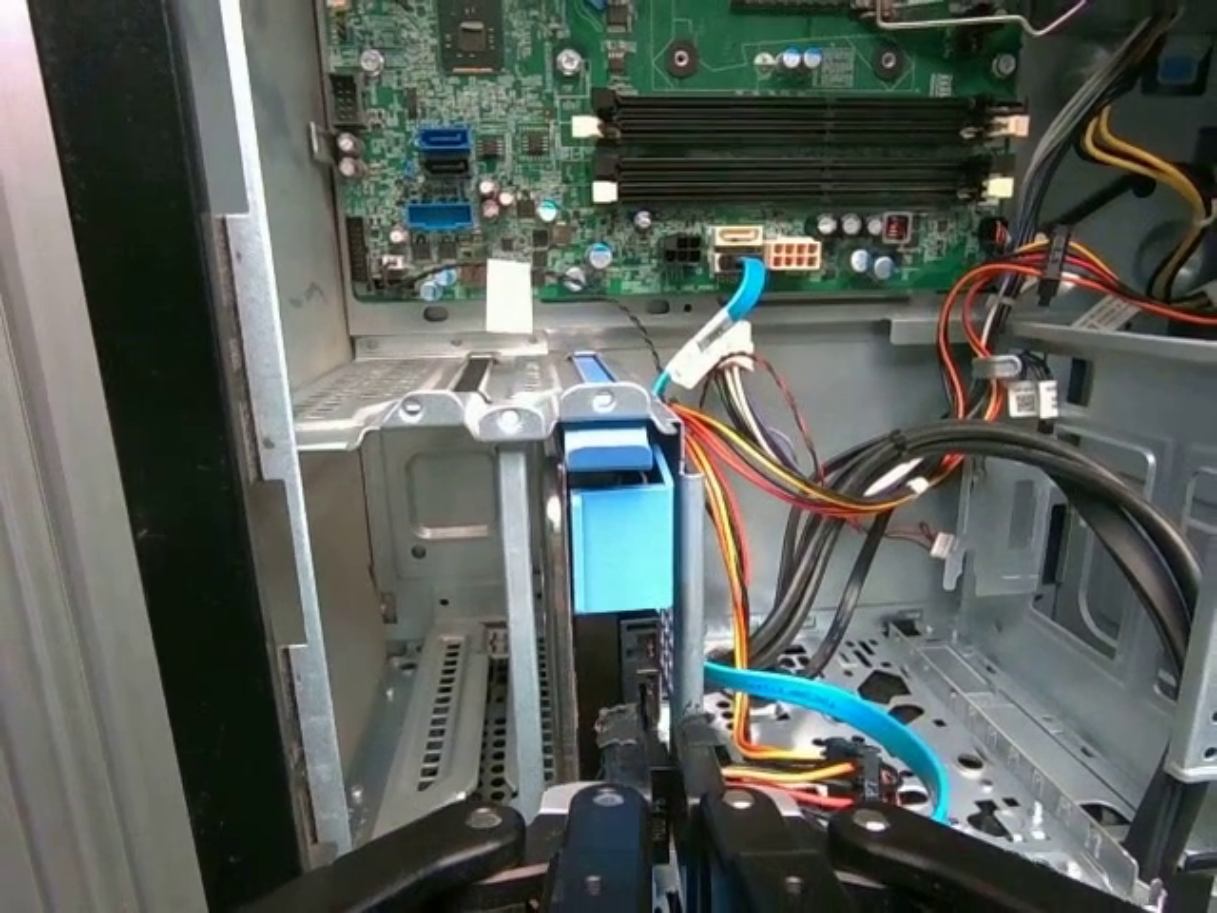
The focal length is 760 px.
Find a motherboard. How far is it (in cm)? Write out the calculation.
Pixel: (628, 147)
Endpoints: (333, 152), (1008, 152)
Span in pixels = 1008 − 333 = 675 px
Physical span ≈ 24.0 cm
Distance from the camera = focal length × physical span ÷ span in pixels = 760 × 24.0 ÷ 675 = 27.0 cm
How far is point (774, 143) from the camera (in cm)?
26.6
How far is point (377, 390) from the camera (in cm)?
20.0
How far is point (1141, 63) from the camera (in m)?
0.261
